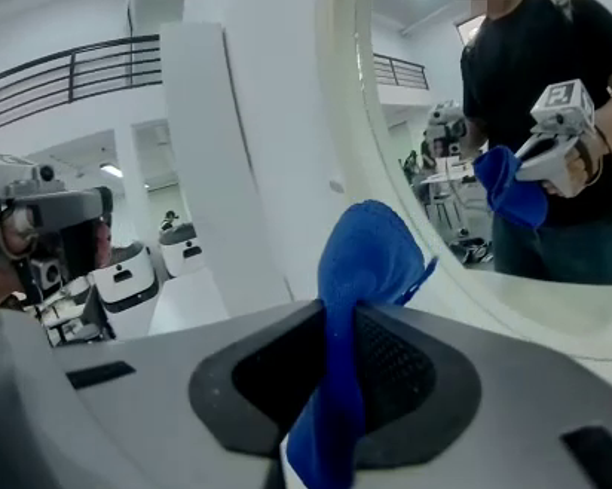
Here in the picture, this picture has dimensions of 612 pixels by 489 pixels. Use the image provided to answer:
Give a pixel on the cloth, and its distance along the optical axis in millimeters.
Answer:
[363, 251], 109 millimeters

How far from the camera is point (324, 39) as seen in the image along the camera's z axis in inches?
8.03

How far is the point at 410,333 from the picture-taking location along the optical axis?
0.07 m

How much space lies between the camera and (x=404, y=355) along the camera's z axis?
0.241 ft

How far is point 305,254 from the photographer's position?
2.144ft

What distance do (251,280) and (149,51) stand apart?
3634mm

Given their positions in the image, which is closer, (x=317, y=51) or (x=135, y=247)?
(x=317, y=51)

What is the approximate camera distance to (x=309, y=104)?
13.93 inches

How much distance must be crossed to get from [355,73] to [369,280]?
257 millimetres

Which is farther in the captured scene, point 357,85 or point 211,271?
point 211,271

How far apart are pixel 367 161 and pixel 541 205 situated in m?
0.27

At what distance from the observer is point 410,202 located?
263 mm

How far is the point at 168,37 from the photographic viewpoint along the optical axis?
56.1cm

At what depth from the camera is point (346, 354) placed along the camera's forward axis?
0.355 feet

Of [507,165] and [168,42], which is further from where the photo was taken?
[168,42]

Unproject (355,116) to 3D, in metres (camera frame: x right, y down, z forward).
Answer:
(0.059, -0.155, 0.240)

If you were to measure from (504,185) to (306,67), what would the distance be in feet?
1.23

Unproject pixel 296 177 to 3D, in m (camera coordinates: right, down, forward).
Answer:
(-0.025, -0.157, 0.517)
